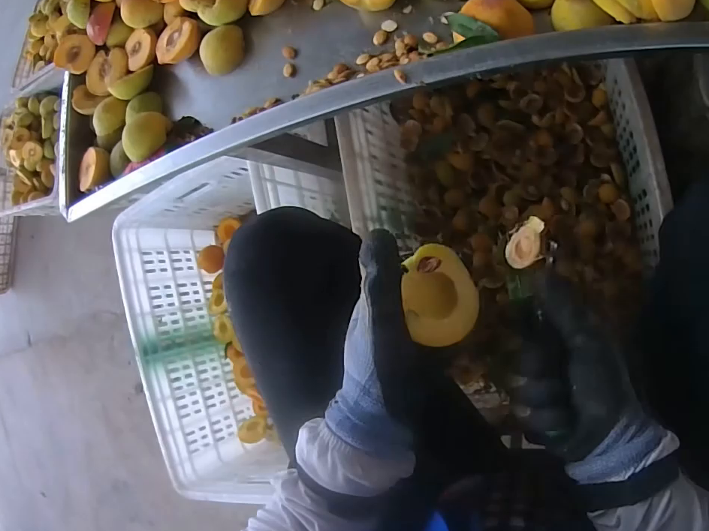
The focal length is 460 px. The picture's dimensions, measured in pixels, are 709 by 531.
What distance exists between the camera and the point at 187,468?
0.759 meters

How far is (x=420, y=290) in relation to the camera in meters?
0.292

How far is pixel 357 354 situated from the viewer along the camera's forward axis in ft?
0.913

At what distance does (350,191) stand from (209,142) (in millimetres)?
194

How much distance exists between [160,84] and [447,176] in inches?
17.13

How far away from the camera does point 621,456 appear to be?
22.7 centimetres

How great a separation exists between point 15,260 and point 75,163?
1.488 meters

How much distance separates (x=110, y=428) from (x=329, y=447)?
1288mm

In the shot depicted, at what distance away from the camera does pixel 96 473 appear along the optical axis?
4.309 ft

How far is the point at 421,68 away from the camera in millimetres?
332

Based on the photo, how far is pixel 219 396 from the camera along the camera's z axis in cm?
89.3

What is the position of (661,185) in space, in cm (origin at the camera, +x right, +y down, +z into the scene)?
(31.8, -9.5, 40.1)

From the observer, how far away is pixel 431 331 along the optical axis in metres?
0.286

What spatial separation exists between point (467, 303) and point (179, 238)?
76.3 centimetres

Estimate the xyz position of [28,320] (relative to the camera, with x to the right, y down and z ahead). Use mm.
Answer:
(-1368, 177, 1575)

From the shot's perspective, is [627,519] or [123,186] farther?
[123,186]

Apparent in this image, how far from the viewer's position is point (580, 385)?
250 mm

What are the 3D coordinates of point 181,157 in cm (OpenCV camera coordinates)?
(-17.8, -11.5, 44.6)

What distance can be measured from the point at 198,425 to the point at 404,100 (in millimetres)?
691
